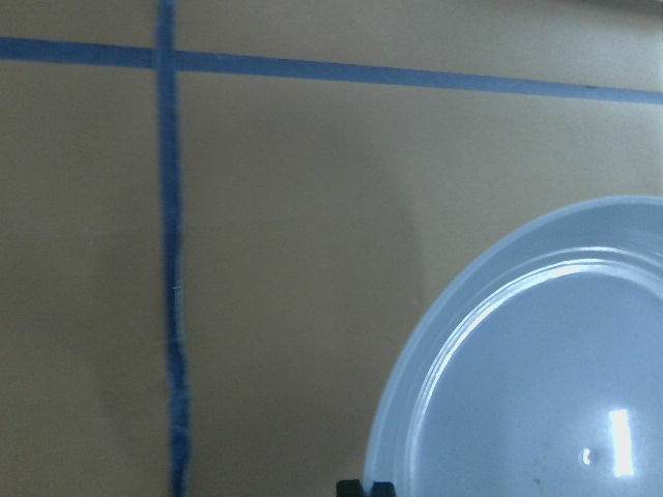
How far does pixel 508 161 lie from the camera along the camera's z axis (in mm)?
318

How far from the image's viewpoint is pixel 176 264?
229mm

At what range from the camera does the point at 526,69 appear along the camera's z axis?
1.064ft

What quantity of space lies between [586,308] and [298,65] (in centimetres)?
18.0

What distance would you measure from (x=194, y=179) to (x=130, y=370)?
9.3cm

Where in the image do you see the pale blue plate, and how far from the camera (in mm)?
(539,362), 185 mm

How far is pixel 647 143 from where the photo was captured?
1.252 feet

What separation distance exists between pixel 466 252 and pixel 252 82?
16.3cm

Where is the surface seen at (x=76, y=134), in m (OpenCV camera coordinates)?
(-0.112, -0.051, 0.210)

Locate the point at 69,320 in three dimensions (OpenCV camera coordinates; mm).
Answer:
(-114, 30, 210)

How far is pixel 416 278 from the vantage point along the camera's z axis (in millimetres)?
288

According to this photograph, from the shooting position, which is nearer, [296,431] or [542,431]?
[542,431]

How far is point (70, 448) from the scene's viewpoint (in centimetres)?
21.0

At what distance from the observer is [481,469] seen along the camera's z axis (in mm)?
180

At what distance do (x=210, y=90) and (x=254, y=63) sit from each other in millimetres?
27

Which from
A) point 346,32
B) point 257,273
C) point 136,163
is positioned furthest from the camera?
point 346,32

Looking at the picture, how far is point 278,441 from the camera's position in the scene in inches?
9.90

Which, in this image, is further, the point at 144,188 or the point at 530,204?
the point at 530,204
